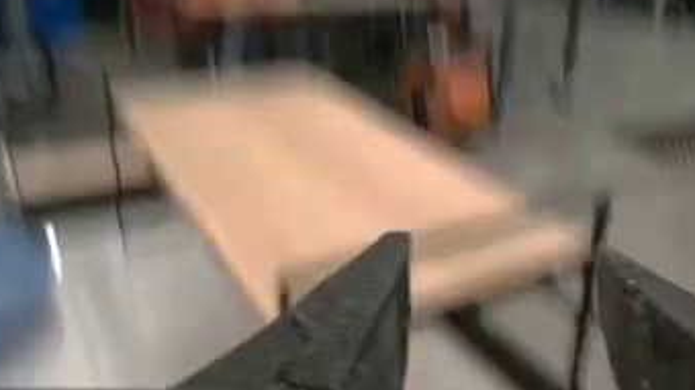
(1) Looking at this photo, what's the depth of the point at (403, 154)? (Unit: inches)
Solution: Approx. 17.7 inches.
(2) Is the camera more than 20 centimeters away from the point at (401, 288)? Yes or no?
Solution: No.
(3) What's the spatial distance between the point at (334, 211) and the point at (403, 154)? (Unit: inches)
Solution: Approx. 3.8 inches.
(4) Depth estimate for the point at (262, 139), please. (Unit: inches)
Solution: Approx. 18.4 inches.
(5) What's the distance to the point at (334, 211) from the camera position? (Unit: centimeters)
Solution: Approx. 37.0 centimeters.
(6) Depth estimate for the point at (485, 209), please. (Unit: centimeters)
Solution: Approx. 37.7 centimeters.
